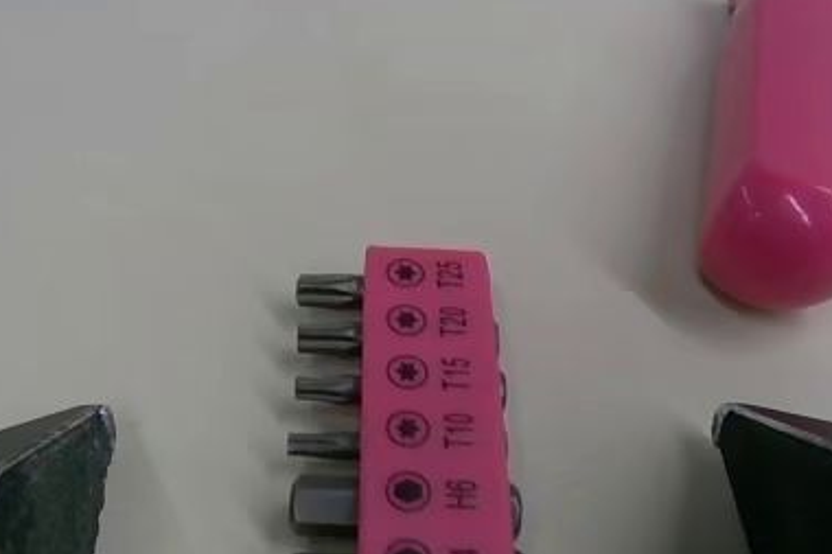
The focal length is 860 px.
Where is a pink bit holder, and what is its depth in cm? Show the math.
Pixel: (434, 447)
Edge pixels: (287, 440), (509, 440)
Span in the image = 509 - 287 = 222 px
Actual span: about 2.5 cm
Depth = focal length * actual span / span in the image = 860 * 2.5 / 222 = 9.7 cm
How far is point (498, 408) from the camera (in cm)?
9.5
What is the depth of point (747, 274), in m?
0.106
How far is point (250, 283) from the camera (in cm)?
11.1
